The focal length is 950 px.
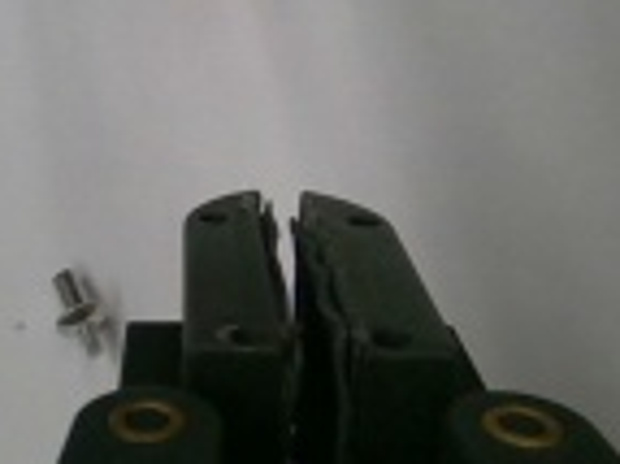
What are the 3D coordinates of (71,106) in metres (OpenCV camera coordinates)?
(-0.046, -0.024, 0.176)

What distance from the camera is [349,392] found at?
0.253ft

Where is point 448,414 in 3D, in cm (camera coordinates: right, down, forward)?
(1.0, 1.4, 7.5)

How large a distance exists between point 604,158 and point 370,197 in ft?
0.13

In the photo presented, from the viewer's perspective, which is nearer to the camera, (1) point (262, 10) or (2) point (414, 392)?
(2) point (414, 392)

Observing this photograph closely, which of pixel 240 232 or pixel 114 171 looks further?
pixel 114 171

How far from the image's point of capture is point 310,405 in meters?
0.09

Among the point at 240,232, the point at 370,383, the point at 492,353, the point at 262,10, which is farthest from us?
the point at 262,10

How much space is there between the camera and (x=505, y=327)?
15.9 centimetres

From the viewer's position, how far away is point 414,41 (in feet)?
0.57

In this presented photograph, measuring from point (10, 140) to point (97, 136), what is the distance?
17 millimetres

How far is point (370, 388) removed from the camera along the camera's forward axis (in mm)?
76

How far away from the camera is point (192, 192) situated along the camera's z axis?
0.555 ft

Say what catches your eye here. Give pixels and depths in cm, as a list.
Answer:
- small silver screw [80,310]: 16.2 cm

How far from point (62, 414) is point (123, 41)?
0.07 meters

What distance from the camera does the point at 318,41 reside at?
175mm

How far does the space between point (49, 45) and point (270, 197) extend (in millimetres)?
55

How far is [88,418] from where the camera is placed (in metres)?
0.07
